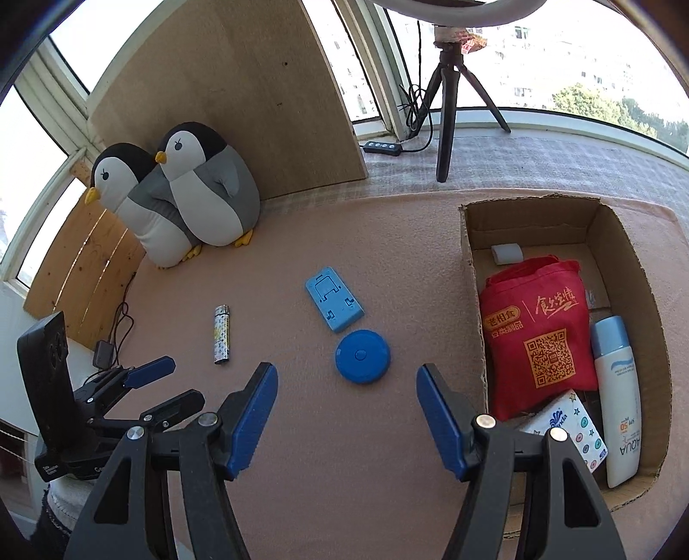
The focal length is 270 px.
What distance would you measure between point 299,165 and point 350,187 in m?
0.088

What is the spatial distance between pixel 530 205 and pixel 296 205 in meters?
0.325

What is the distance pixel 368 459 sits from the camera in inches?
7.78

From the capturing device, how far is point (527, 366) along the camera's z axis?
148 mm

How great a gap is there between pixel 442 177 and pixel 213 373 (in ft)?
1.283

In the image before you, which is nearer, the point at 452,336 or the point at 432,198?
the point at 452,336

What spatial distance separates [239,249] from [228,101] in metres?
0.241

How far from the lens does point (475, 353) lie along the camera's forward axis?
0.682ft

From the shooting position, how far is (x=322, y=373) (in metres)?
0.251

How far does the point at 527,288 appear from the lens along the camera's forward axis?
17.0cm

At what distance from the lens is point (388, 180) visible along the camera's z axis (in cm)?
35.0

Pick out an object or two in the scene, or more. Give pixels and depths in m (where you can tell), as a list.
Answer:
- tripod (448, 108): 0.252 m
- red bag (538, 336): 0.147 m
- tissue pack (569, 427)
- cardboard box (467, 228)
- disc (363, 356): 0.231 m
- white AQUA bottle (618, 388)

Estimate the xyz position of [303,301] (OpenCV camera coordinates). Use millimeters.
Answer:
(-48, 3, 299)

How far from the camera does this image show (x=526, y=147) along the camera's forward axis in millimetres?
296

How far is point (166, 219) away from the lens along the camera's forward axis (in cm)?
37.7

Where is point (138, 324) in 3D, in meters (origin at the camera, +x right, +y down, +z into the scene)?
(-0.435, 0.054, 0.430)

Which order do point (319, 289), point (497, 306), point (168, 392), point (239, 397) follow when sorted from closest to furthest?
point (239, 397), point (497, 306), point (319, 289), point (168, 392)

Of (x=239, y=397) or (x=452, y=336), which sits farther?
(x=452, y=336)
